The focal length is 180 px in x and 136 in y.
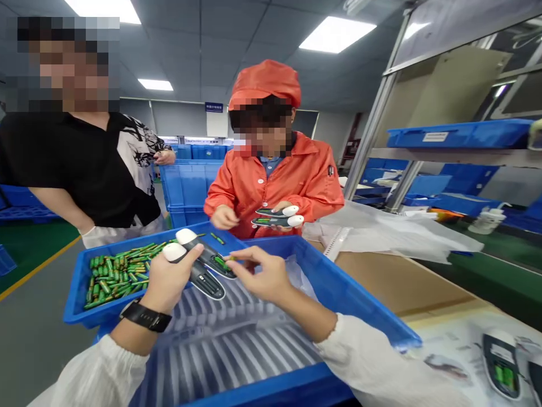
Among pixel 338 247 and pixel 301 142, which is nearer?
pixel 301 142

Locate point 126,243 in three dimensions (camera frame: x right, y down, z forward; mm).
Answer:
(-413, 154, 438)

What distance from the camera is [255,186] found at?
0.62 metres

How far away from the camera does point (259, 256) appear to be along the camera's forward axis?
11.34 inches

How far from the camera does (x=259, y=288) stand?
280 millimetres

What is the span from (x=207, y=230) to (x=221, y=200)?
158 millimetres

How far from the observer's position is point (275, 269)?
0.936ft

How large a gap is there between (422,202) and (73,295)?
65.40 inches

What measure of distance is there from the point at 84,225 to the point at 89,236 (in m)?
0.07

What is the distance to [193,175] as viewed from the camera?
0.79 meters

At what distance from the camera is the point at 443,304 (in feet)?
1.92

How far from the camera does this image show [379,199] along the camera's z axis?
1334 millimetres

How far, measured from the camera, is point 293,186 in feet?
2.05

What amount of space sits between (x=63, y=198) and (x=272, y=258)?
81.4 centimetres

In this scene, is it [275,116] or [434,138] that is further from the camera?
[434,138]

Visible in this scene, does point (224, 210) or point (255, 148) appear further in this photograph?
point (255, 148)

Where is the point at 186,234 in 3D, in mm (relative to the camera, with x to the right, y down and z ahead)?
(-169, 82, 326)

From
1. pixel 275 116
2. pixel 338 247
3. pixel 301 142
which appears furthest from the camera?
pixel 338 247

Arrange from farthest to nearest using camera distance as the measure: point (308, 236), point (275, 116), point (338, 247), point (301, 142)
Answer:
1. point (308, 236)
2. point (338, 247)
3. point (301, 142)
4. point (275, 116)

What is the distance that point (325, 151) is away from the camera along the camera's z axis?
1.991ft

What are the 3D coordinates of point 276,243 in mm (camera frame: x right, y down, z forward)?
(15, 196, 664)

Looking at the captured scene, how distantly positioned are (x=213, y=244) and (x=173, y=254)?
0.27 meters

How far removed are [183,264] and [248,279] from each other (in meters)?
0.12
